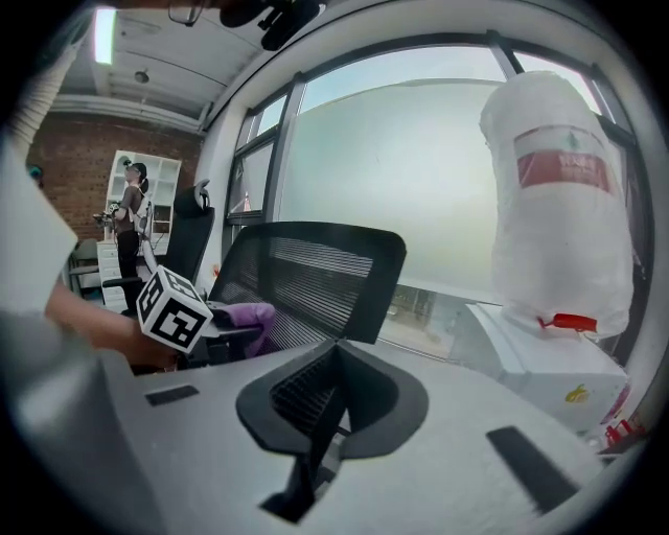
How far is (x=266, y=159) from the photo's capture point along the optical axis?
1.355 meters

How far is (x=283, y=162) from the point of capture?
1145mm

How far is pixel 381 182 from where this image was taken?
77.7cm

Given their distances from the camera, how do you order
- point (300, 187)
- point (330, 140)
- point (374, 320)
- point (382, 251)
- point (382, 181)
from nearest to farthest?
point (374, 320), point (382, 251), point (382, 181), point (330, 140), point (300, 187)

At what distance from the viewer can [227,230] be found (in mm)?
1683

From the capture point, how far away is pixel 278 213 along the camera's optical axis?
1.229 meters

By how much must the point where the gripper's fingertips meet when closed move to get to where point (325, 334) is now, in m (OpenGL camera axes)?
(-0.008, -0.044, -0.095)

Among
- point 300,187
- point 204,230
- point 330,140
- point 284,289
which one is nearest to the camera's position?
point 284,289

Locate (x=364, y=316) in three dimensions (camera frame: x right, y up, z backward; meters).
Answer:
(0.033, -0.062, -0.177)

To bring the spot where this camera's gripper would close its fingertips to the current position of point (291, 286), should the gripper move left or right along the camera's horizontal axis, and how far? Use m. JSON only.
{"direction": "left", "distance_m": 0.073}

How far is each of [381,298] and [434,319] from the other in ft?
2.451

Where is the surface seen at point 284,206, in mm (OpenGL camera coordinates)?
(-416, 459, -1200)

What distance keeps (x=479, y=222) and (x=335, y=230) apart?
71.5cm

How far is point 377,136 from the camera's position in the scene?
0.753 metres

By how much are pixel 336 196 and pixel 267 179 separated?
2.135 feet

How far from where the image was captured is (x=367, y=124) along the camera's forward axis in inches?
30.59

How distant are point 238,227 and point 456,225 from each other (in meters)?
2.021

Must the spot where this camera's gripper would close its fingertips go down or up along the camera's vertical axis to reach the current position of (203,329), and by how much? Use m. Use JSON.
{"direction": "down", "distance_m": 0.030}

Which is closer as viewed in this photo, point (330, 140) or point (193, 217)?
point (193, 217)

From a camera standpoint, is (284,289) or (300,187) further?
(300,187)

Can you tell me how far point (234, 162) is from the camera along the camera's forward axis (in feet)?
5.044

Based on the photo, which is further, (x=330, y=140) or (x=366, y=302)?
(x=330, y=140)

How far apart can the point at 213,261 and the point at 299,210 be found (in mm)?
1375

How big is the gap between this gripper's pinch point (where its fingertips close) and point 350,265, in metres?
0.124

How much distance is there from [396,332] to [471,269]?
509 mm

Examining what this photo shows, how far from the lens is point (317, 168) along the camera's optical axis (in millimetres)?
1001

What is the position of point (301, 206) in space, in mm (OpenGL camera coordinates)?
(-254, 414, -1099)
